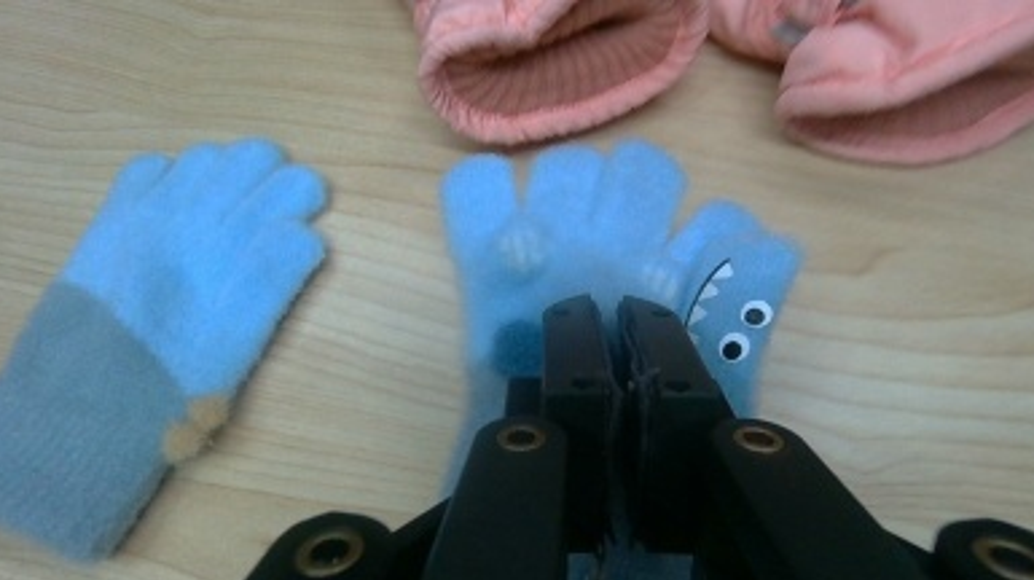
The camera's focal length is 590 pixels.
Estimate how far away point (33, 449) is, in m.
0.145
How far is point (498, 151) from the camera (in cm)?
20.7
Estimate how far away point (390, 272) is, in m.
0.185
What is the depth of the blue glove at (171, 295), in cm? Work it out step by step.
Real span ≈ 13.5 cm
Endpoints: (25, 536), (265, 141)
Span in the image = √((265 − 25)² + (536 − 141)²) = 462 px
Depth = focal length × real span / span in the image = 590 × 13.5 / 462 = 17.2 cm
